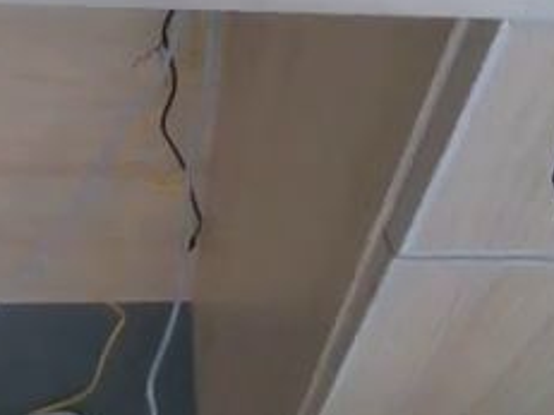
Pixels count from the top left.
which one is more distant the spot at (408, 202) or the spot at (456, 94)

The spot at (408, 202)

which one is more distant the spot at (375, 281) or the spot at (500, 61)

The spot at (375, 281)

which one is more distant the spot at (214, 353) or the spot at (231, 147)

The spot at (214, 353)

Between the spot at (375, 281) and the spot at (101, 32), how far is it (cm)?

About 53.8 cm

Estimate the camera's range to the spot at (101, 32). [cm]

About 81.5 cm

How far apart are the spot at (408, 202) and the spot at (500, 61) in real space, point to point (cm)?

About 8.4 cm

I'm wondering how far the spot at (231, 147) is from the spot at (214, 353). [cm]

About 28.9 cm

